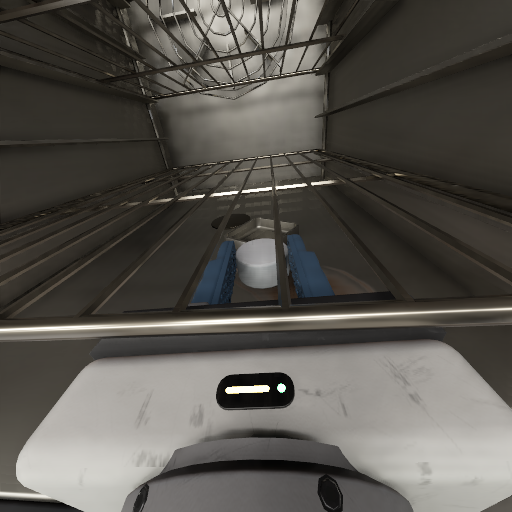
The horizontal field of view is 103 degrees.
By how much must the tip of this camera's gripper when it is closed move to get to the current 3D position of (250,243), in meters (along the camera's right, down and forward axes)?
(-0.009, -0.005, 0.007)

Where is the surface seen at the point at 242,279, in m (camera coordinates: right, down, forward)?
(-0.011, 0.018, 0.158)

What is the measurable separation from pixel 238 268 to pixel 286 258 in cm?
3.8

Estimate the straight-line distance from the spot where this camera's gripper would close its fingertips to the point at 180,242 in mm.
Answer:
185

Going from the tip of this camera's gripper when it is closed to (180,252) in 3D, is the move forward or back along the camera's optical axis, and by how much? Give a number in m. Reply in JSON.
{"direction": "forward", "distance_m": 0.112}

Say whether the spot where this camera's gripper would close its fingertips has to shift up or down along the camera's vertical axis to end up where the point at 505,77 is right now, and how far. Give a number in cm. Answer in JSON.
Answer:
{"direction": "up", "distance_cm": 10.3}

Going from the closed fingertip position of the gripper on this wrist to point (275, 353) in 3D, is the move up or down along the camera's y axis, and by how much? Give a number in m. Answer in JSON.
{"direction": "down", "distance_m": 0.034}

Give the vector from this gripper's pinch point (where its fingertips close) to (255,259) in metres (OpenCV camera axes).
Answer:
(-0.005, 0.009, -0.016)

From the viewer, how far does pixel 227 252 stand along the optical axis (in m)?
0.14

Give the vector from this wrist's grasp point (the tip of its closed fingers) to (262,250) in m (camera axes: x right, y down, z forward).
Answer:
(0.001, 0.002, -0.006)

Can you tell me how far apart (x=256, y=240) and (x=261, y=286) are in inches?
1.72

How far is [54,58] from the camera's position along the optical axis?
0.29m

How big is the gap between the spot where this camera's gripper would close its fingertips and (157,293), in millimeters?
119

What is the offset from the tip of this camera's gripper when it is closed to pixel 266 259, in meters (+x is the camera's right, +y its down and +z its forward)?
(0.003, 0.009, -0.018)

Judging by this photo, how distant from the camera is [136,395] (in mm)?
52

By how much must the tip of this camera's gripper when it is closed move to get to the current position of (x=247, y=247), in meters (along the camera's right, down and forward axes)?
(-0.011, -0.001, 0.002)

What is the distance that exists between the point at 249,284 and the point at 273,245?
0.04 meters

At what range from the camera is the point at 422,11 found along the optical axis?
18.1 centimetres

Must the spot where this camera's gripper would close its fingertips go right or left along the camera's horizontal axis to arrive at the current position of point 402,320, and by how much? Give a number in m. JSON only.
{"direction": "right", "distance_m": 0.035}

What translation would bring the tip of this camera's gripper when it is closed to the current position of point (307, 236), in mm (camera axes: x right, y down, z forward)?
(65, -20, 107)
